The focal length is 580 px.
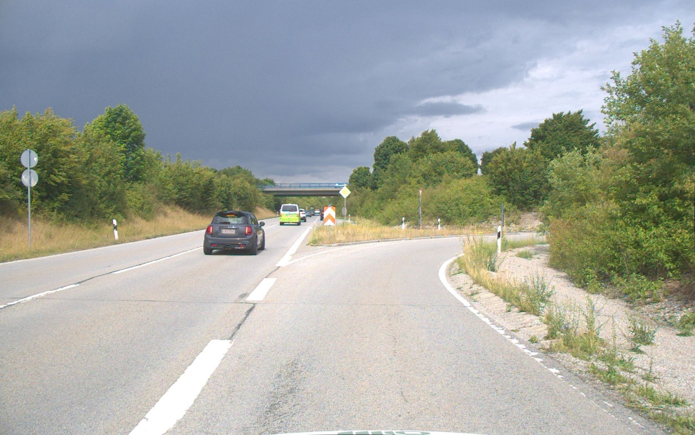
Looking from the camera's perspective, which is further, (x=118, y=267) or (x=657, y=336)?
(x=118, y=267)

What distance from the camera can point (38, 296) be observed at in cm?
987

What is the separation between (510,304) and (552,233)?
32.9ft

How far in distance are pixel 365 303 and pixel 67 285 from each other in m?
5.86

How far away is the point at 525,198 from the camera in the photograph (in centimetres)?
4843

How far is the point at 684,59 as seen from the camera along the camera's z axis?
1239 centimetres

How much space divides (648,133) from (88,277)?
490 inches

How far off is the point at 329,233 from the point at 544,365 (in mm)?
23783

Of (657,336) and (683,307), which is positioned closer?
(657,336)

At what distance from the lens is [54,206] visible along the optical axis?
29419 millimetres

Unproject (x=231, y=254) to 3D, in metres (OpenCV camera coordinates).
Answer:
(-4.03, 1.28, 19.33)

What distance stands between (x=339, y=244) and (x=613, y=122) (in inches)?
519

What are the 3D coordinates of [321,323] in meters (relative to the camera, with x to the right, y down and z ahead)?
(-0.43, 1.40, 7.87)

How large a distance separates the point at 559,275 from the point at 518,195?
34.1 m

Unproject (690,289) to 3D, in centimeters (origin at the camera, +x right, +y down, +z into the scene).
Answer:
(611, 130, 1059)

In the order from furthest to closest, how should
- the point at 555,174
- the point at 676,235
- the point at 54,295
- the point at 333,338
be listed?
the point at 555,174
the point at 676,235
the point at 54,295
the point at 333,338

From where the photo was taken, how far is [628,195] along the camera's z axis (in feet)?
43.4

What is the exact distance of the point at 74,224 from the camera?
97.8ft

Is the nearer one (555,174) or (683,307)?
(683,307)

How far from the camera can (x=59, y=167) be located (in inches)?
1159

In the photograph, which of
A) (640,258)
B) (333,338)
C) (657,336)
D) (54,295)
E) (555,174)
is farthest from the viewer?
(555,174)

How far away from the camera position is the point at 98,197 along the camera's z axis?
3422cm

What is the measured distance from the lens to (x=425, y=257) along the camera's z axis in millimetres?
18768
